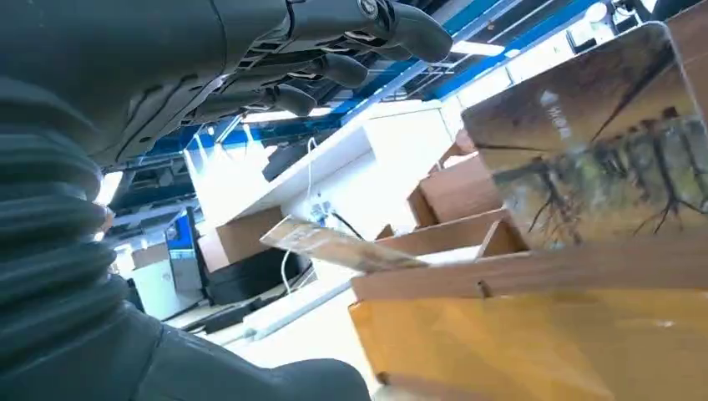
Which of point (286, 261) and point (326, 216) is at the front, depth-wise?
Point (326, 216).
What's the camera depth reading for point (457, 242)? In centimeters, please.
17.9 cm.
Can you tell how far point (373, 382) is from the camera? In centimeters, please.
22.3 cm.
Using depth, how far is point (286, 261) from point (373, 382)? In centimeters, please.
88.6 cm.
